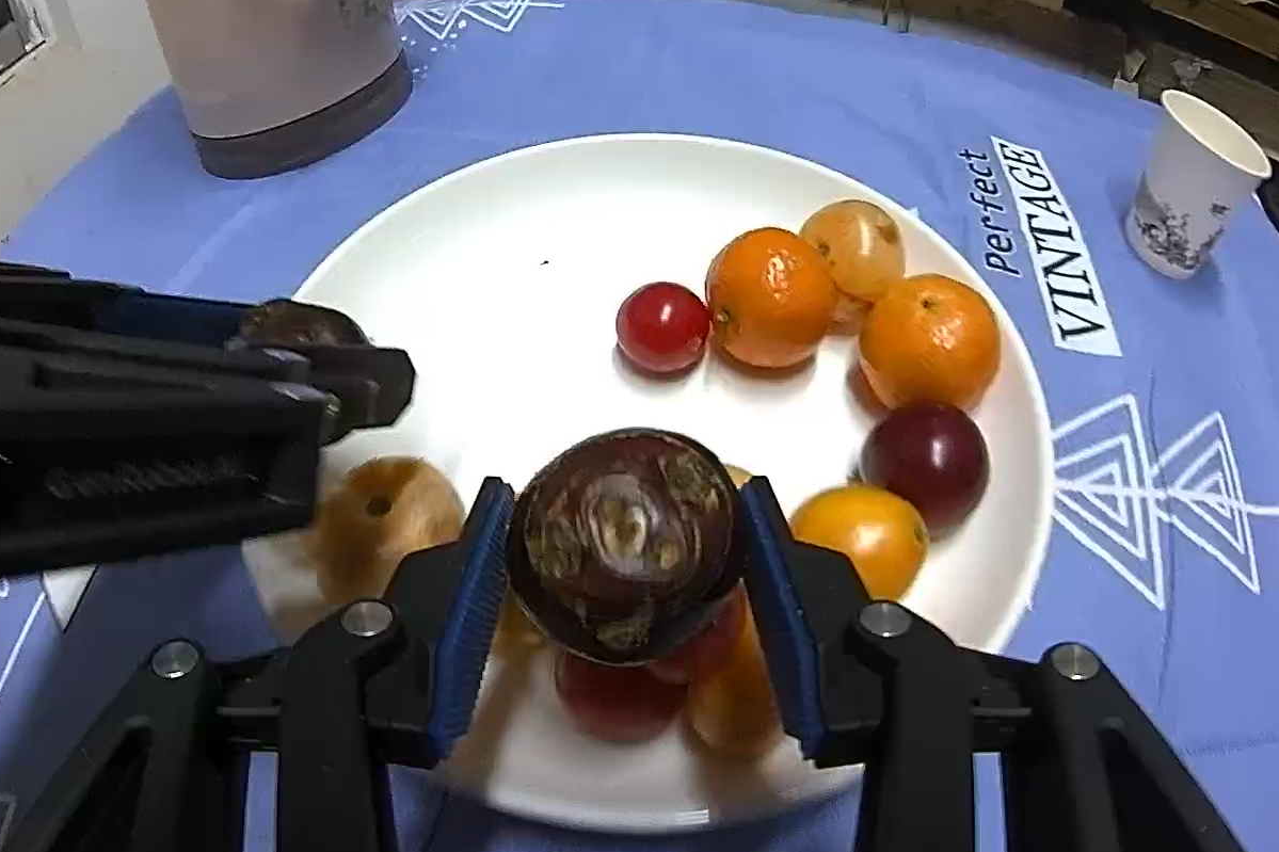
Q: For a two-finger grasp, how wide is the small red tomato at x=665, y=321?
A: About 31 mm, judging by the image.
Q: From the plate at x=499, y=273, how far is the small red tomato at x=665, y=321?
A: It's about 84 mm.
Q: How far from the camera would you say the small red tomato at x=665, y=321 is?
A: The camera is 213 mm from the small red tomato at x=665, y=321.
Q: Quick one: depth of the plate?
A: The camera is 263 mm from the plate.
